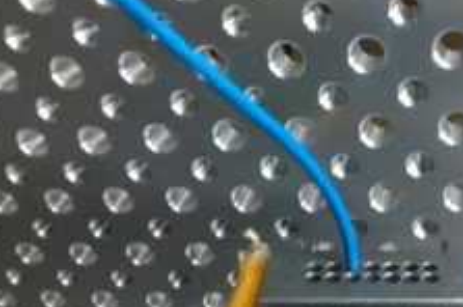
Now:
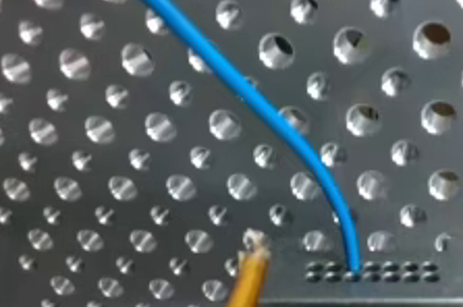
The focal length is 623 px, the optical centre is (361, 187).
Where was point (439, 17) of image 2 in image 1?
out of view
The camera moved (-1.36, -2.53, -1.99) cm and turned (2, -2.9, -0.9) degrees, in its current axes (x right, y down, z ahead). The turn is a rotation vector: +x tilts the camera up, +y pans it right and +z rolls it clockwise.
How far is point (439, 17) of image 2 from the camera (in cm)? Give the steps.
Same point in image 1: out of view, so can't triangulate
Depth by eye ≈ 14.6 cm
